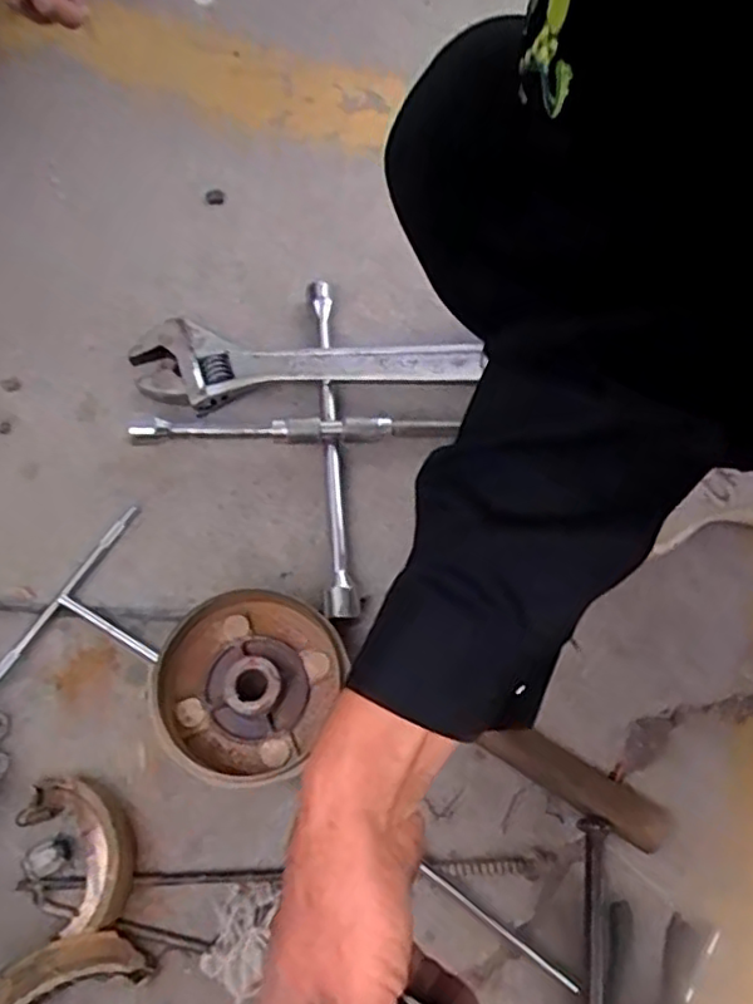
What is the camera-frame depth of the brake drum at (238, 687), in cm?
57.6
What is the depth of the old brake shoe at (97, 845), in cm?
54.4
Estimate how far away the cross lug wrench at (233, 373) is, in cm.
66.9
